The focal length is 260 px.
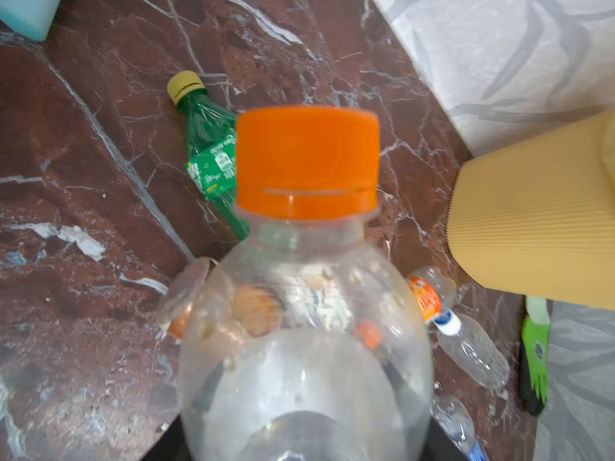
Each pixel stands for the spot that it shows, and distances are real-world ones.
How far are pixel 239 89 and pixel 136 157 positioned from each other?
0.398 ft

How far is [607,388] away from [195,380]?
0.929 m

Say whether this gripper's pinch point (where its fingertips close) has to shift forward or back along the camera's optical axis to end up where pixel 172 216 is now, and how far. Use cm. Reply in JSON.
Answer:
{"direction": "forward", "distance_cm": 13.5}

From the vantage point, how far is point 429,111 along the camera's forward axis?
449 mm

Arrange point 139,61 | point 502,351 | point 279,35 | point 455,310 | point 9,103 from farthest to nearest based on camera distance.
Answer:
1. point 502,351
2. point 455,310
3. point 279,35
4. point 139,61
5. point 9,103

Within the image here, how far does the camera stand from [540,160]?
1.205 ft

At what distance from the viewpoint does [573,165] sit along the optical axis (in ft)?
1.069

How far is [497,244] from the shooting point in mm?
384

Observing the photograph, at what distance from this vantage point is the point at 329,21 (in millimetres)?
343

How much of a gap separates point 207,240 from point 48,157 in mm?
126

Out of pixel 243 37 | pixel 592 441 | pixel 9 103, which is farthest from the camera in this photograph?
pixel 592 441

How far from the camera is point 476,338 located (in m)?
0.369

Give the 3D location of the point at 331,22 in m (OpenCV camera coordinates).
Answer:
(0.032, -0.259, 0.345)

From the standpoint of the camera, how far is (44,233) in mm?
184

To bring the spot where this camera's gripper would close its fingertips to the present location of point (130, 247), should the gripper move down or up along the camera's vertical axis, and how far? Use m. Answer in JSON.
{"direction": "up", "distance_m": 0.038}

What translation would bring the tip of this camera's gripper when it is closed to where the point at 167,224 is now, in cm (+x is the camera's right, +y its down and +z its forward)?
(-12.1, -5.5, 13.3)

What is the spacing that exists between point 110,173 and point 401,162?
363 millimetres

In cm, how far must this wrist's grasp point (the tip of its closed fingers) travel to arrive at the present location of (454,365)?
45.8

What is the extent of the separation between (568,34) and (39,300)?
649mm

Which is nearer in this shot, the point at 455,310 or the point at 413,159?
the point at 413,159

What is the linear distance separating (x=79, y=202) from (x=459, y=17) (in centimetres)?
53.5

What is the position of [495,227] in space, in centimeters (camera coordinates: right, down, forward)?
(27.8, -0.4, 38.5)

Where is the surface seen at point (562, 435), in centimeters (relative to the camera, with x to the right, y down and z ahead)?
(58.3, 43.8, 59.8)

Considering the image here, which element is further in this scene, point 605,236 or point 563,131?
point 563,131

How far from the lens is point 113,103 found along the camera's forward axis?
0.212 metres

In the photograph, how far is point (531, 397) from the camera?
0.544 m

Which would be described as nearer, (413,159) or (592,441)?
(413,159)
